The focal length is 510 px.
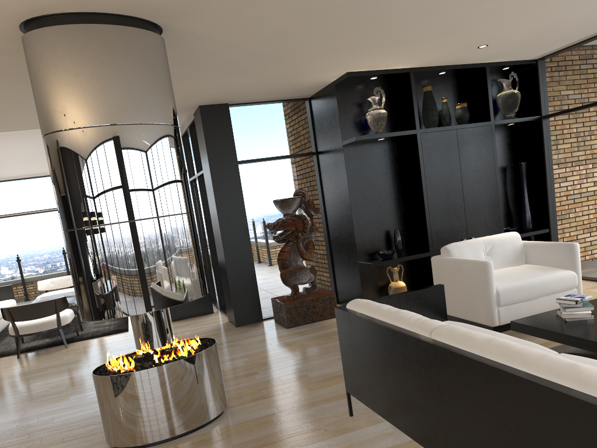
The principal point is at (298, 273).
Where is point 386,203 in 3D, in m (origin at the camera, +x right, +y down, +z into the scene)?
(1.06, -0.85, 6.21)

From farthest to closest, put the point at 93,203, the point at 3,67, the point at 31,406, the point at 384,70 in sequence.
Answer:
1. the point at 384,70
2. the point at 31,406
3. the point at 3,67
4. the point at 93,203

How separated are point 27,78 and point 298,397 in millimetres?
3330

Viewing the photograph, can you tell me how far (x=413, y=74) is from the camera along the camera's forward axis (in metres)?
5.80

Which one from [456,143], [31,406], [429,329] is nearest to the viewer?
[429,329]

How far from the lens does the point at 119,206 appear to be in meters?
3.20

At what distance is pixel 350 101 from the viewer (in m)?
5.95

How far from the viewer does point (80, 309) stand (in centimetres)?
332

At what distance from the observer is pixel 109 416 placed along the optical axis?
338 cm

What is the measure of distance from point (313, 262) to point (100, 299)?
394 centimetres

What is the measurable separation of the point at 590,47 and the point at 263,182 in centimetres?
402

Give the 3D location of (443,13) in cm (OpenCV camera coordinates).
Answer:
(114, -204, 405)

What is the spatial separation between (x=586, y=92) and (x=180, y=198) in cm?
495

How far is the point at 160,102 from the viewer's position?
336cm

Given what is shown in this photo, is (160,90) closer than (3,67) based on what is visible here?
Yes

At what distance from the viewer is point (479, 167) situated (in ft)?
20.3

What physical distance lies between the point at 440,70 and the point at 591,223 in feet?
8.32

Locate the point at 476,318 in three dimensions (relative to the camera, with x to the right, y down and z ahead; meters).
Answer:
(1.54, 0.39, 4.46)

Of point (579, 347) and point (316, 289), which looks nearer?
point (579, 347)

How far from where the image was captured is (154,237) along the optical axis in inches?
131

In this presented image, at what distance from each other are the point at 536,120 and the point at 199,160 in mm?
4508

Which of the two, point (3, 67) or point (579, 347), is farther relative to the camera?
point (3, 67)

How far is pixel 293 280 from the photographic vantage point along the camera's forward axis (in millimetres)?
6089
